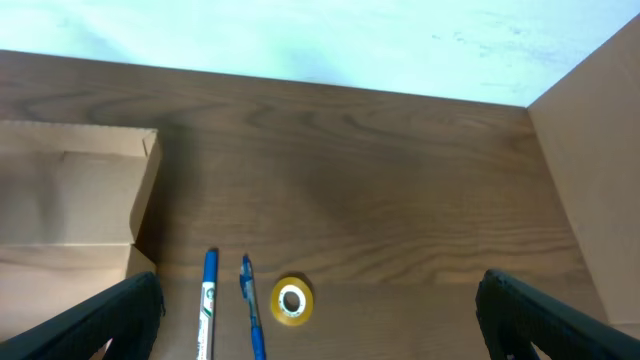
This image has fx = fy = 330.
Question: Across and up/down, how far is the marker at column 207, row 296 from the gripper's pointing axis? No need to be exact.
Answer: Left by 0.14 meters; down by 0.22 meters.

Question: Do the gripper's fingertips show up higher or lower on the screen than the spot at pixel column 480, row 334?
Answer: Higher.

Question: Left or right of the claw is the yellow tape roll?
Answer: Left.

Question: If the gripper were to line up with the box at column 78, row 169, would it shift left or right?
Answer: Left.

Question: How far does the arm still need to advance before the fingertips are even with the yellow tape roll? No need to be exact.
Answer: 0.22 meters.

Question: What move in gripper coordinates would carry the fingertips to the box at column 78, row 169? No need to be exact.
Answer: Left by 0.28 meters; down by 0.08 meters; forward by 0.27 meters.

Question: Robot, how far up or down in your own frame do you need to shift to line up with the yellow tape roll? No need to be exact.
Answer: Down by 0.25 meters.

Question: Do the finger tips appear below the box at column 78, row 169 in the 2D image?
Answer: Yes.

